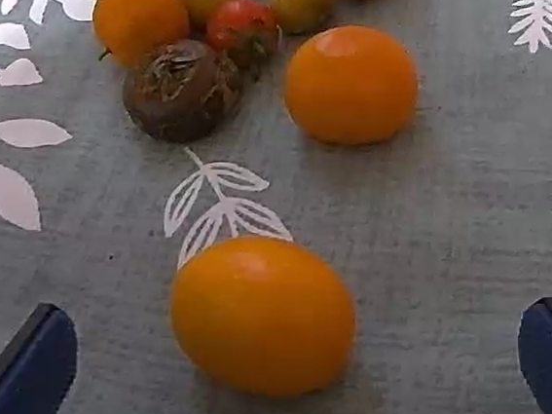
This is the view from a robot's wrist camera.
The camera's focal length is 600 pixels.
<question>As seen in the frame, should the smooth orange near (262, 314) be carried up or down to reach the small orange near (349, 76)?</question>
<answer>up</answer>
<question>width of the small orange near (349, 76) more than 10 cm?</question>
<answer>nope</answer>
<question>Left or right: which way does the small orange near (349, 76) travel to reach the smooth orange near (262, 314) in this shot?</question>
<answer>left</answer>
<question>Is the smooth orange near (262, 314) narrower than 6 cm or not?</question>
<answer>yep</answer>
